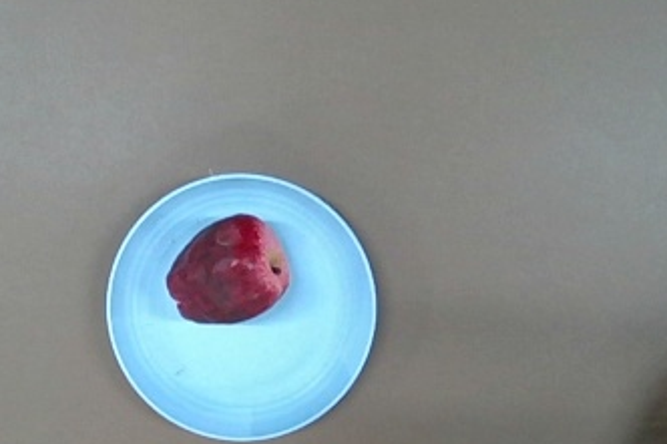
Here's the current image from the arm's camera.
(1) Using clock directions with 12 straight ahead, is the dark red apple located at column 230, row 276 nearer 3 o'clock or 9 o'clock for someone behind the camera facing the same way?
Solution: 9 o'clock
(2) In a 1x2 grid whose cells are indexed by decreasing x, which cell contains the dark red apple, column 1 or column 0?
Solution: Column 1
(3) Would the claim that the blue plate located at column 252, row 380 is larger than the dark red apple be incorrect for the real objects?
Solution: No
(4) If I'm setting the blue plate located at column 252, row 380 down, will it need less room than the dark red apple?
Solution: No
